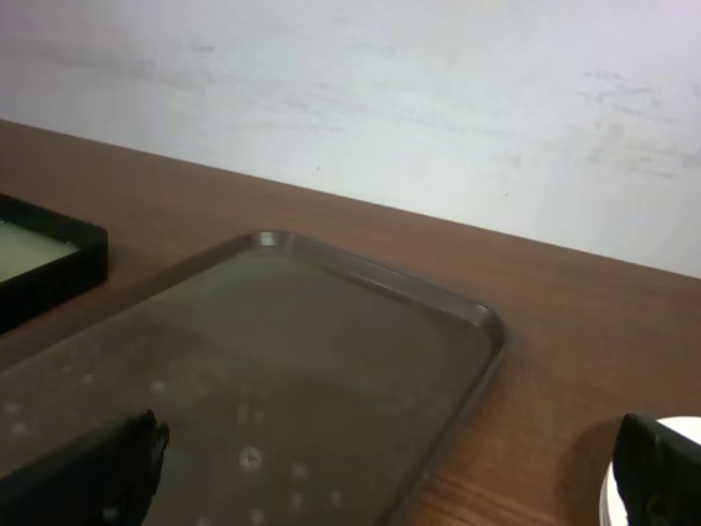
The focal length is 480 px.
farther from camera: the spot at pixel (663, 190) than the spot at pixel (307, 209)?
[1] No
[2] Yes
[1] No
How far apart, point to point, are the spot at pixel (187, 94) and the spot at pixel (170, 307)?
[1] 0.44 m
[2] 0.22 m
[1] 0.44 m
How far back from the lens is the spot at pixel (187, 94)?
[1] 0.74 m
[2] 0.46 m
[1] 0.74 m
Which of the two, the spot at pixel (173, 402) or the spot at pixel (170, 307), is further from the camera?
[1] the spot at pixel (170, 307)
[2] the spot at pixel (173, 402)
[1] the spot at pixel (170, 307)
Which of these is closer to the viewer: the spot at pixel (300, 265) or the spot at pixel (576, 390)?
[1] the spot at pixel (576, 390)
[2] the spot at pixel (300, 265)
[1] the spot at pixel (576, 390)
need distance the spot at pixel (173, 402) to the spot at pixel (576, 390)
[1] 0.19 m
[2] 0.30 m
[2] 0.30 m
